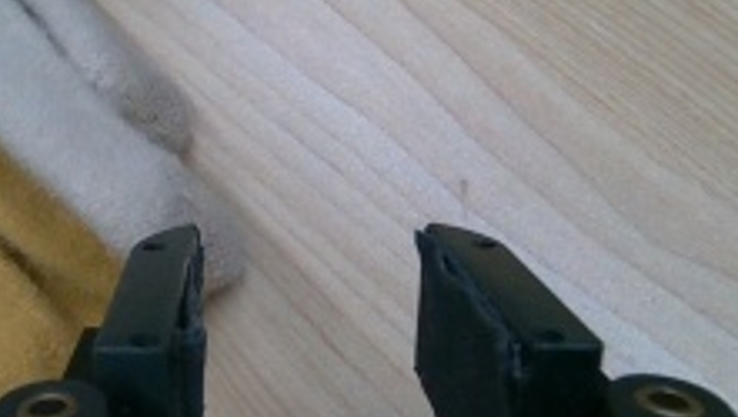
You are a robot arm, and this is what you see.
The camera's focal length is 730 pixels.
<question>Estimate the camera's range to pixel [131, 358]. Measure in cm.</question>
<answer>6.8 cm</answer>
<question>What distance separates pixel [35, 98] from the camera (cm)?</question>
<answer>13.8 cm</answer>
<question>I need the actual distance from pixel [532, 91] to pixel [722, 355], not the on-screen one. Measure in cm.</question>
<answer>7.1 cm</answer>
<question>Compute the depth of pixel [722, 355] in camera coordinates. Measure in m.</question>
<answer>0.162 m</answer>
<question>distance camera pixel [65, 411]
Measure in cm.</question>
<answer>6.3 cm</answer>
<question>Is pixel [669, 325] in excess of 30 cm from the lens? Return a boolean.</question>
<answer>false</answer>
